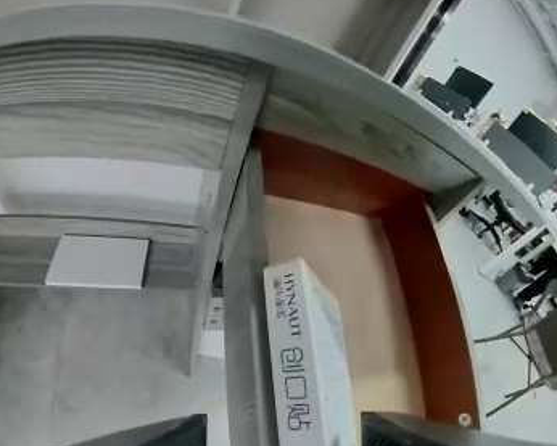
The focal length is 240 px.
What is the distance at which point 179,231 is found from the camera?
20.52 inches

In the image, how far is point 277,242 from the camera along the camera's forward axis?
0.215 metres

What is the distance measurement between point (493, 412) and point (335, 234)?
5.846ft

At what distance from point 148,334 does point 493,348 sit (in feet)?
6.890

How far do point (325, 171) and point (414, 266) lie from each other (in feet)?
0.441

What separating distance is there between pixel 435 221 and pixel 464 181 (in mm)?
49

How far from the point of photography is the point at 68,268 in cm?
40.3

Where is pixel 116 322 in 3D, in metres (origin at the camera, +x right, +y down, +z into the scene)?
(-0.478, 0.263, 0.593)

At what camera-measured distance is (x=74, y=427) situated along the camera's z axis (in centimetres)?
36.3

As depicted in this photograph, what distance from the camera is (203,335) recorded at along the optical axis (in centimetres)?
35.6

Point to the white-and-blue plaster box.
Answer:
[297,392]

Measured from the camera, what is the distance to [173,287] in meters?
0.463

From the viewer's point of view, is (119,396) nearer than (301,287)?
No

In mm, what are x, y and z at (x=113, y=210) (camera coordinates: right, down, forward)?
(-330, -41, 452)

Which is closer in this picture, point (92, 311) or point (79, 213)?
point (79, 213)

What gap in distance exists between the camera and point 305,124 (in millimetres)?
162

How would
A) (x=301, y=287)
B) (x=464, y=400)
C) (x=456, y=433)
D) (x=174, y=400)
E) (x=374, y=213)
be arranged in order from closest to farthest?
1. (x=456, y=433)
2. (x=301, y=287)
3. (x=464, y=400)
4. (x=374, y=213)
5. (x=174, y=400)

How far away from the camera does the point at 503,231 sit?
258.4cm
